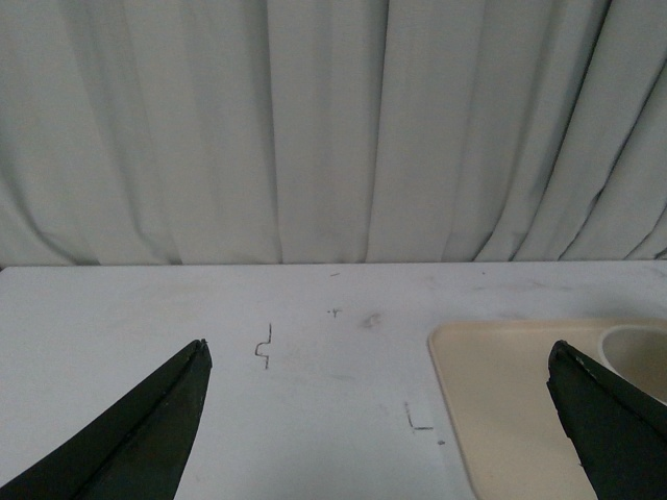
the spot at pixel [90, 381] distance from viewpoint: 41.9 centimetres
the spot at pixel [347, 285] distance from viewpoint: 56.4 centimetres
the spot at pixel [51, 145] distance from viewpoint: 47.7 centimetres
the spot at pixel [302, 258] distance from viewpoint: 59.9 centimetres
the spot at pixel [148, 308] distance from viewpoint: 51.8 centimetres
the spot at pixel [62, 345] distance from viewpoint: 46.4 centimetres
